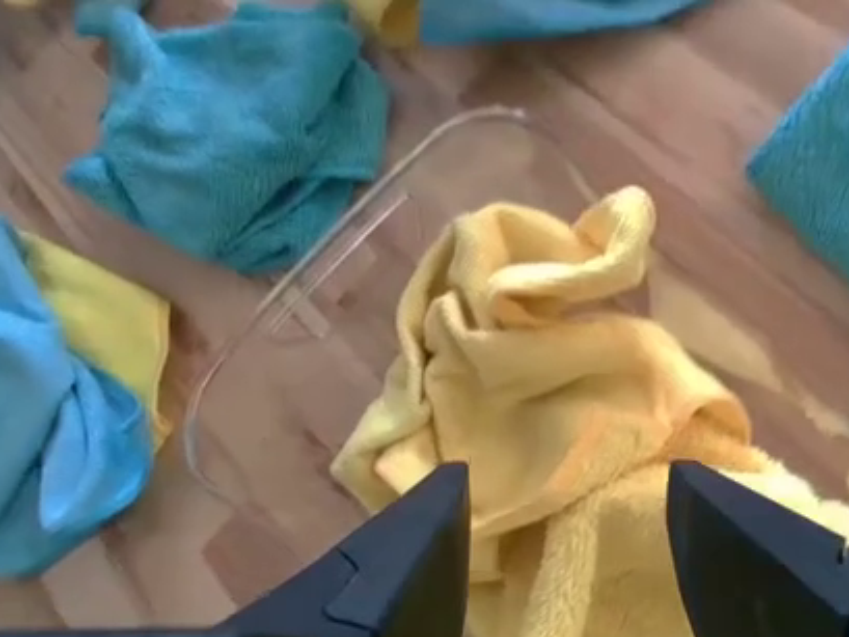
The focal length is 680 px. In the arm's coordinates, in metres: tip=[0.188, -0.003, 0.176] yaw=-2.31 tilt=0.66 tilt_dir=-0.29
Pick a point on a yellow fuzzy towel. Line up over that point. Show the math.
Yellow fuzzy towel: at (544, 395)
Where the gripper would land: (685, 516)
Error right in the image: about -0.045 m
Error up in the image: about 0.045 m
Image right, in the arm's axes = (cos(yaw), sin(yaw)) = (cos(-2.31), sin(-2.31)) = (-0.674, -0.739)
Image up, in the arm's axes = (-sin(yaw), cos(yaw)) = (0.739, -0.674)
Move = error right * image right + error up * image up = -0.045 * (-0.674, -0.739) + 0.045 * (0.739, -0.674) = (0.064, 0.003) m
Goal = tip + move = (0.188, -0.003) + (0.064, 0.003) = (0.252, 0.000) m
Length of the move = sqrt(0.064^2 + 0.003^2) = 0.064 m
Lined up before moving (within 0.02 m)? 0.064 >= 0.02, so no
